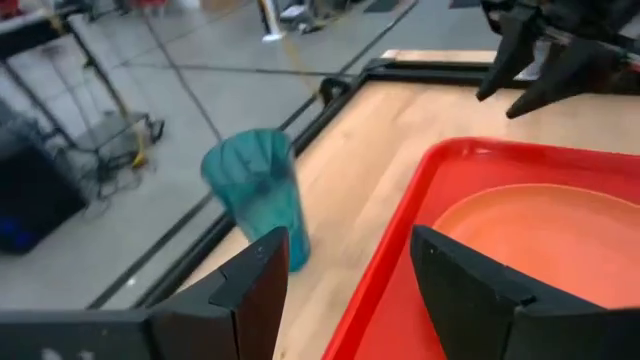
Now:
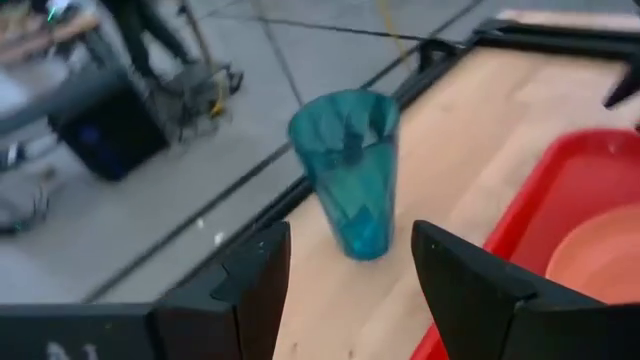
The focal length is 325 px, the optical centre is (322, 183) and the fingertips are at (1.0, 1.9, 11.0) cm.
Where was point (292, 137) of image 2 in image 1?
[207, 176]
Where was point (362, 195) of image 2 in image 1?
[276, 219]
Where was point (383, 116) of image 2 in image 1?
[277, 149]
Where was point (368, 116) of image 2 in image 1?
[270, 150]
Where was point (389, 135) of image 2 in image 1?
[284, 164]
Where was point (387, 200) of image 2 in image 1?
[296, 220]
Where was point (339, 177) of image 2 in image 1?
[254, 206]
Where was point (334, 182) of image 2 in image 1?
[250, 210]
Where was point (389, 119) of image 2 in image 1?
[282, 151]
